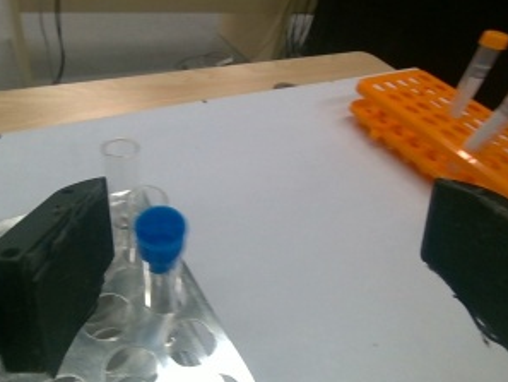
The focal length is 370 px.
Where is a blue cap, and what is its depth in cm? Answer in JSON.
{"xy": [159, 226], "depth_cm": 11.5}
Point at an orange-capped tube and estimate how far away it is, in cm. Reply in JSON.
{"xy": [495, 40], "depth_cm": 33.3}
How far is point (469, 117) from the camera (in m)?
0.39
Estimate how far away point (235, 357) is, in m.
0.14
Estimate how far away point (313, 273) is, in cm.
26.7
